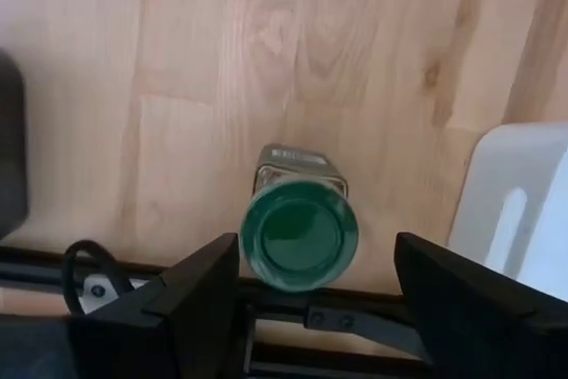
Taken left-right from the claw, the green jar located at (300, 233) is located 0.4 cm left.
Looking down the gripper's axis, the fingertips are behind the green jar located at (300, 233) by 1.4 cm.
